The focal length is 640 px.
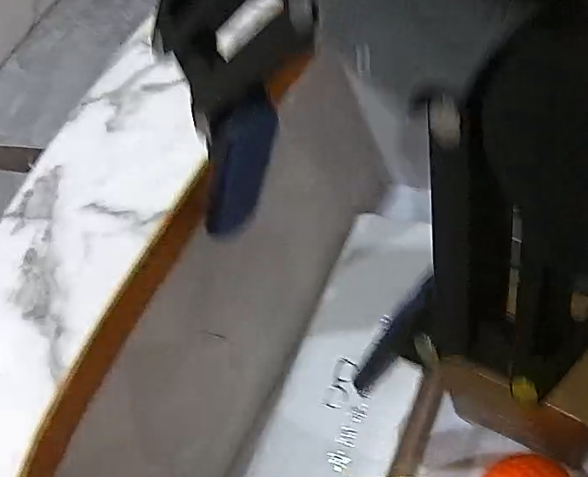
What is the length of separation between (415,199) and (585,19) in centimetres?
21.5

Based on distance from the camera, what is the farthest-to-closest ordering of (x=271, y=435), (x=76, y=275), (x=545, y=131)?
(x=76, y=275) → (x=271, y=435) → (x=545, y=131)

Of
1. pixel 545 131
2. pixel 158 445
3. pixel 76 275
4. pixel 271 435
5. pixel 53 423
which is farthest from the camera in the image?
pixel 76 275

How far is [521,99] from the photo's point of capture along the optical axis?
79 millimetres

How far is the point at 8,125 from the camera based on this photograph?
139.1 centimetres

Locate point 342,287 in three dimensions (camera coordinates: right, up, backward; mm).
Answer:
(21, -21, -271)

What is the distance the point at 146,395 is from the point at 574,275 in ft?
0.513

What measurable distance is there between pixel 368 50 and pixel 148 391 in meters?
0.150

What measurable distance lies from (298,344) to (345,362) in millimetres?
23

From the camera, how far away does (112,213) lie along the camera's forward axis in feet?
1.161

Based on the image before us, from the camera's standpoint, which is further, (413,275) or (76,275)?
(76,275)

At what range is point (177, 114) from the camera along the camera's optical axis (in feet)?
1.258

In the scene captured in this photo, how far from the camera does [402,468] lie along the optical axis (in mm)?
219

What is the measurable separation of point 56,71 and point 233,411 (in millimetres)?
1416

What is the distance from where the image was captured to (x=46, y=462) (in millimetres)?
174

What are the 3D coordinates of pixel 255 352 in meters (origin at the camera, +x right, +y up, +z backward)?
(-0.015, -0.044, -0.245)

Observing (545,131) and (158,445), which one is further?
(158,445)

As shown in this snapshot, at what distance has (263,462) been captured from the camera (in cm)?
23.8

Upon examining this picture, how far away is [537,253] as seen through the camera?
0.291 feet

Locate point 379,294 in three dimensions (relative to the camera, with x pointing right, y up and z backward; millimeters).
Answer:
(36, -23, -263)

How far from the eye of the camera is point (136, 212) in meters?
0.347

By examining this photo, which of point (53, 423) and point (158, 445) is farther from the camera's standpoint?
point (158, 445)
